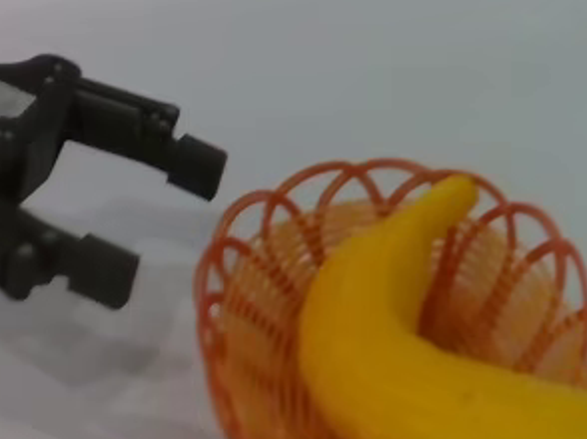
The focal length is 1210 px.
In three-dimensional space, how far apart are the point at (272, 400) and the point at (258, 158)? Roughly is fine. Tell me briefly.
It comes to 7in.
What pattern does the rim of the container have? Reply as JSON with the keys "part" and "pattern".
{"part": "rim", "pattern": "overlapping open loops"}
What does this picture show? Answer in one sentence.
A yellow banana sits in an orange-red woven basket on a pale surface, with a black robot gripper at the left.
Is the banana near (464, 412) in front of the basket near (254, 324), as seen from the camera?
yes
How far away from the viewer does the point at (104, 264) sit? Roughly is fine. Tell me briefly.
The camera is 14in from the point at (104, 264).
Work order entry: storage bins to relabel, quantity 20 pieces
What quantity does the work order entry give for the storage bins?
20 pieces
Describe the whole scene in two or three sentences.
An orange-red basket with a looped rim stands on a plain, pale surface and holds a smooth yellow banana. The black jaws of a gripper reach in from the left side and are open, holding nothing.
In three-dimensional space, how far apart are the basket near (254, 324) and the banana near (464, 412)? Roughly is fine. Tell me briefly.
approx 4in
